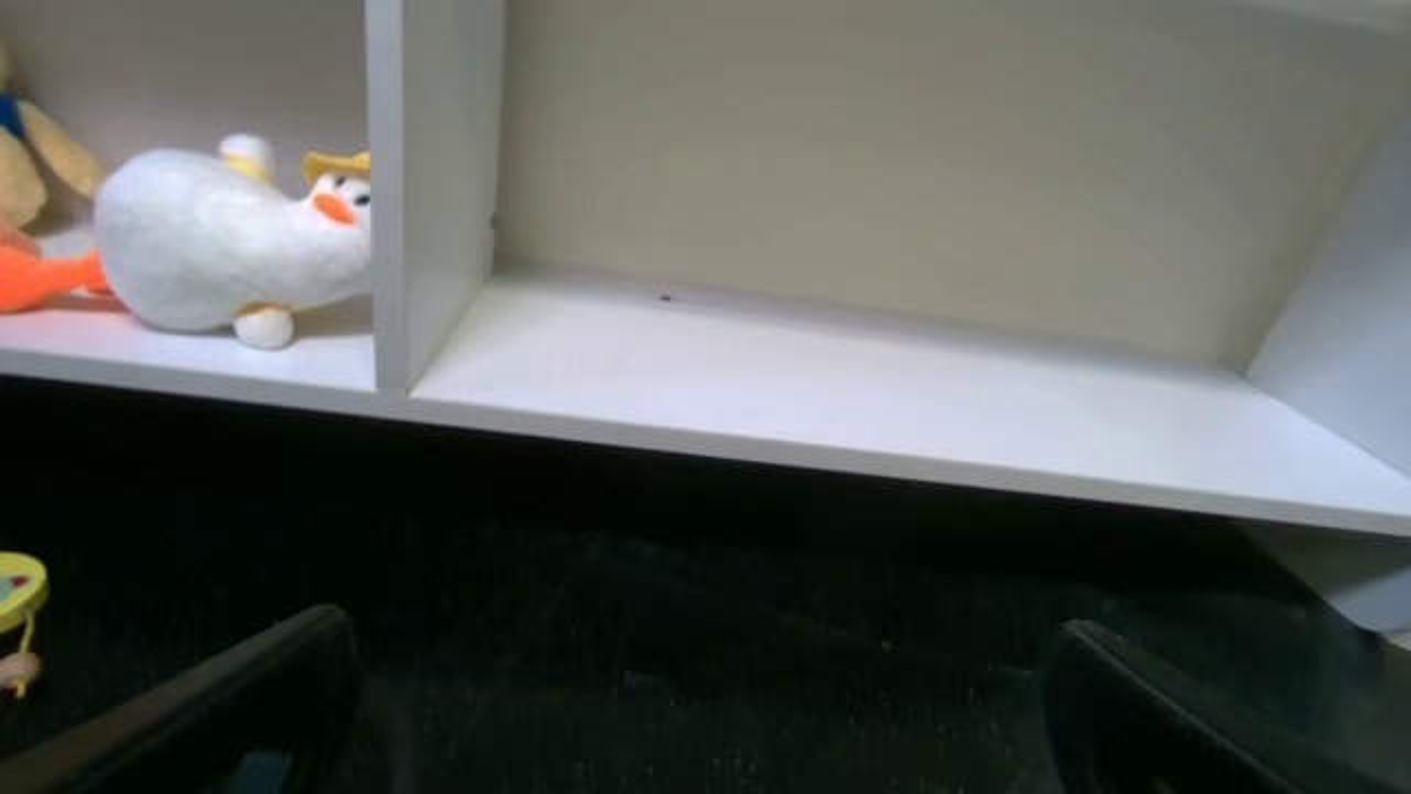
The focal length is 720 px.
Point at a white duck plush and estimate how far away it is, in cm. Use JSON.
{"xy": [228, 254], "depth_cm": 29.3}
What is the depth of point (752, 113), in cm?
44.5
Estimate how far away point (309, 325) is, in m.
0.340
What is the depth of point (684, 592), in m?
0.365
